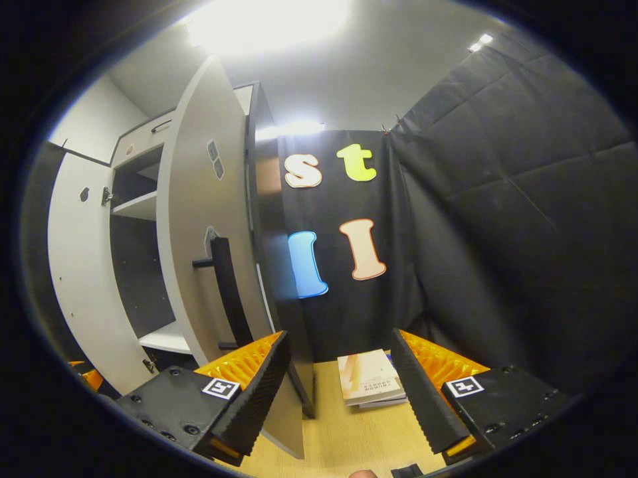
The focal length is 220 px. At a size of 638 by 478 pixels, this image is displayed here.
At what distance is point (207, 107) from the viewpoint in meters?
0.19

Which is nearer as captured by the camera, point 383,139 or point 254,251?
point 254,251

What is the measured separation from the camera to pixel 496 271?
1.707 feet

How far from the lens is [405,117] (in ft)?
2.89

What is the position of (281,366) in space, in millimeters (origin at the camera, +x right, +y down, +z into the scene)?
(-29, 101, 119)

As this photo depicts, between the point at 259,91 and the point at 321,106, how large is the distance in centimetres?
94.5

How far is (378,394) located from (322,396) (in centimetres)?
24.8

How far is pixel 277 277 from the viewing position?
0.46 meters

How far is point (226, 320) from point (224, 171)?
23.8cm

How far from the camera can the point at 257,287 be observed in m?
0.37

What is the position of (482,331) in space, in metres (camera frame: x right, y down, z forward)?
(0.638, 0.420, 0.550)

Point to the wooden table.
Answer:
(345, 438)

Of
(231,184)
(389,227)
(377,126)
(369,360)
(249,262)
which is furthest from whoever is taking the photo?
(377,126)

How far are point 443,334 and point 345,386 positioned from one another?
59.6 cm

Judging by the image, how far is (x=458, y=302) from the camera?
2.288 feet

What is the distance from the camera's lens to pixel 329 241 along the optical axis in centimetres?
91.5

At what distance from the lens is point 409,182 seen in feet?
3.15

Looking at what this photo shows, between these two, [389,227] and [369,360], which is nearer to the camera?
[369,360]
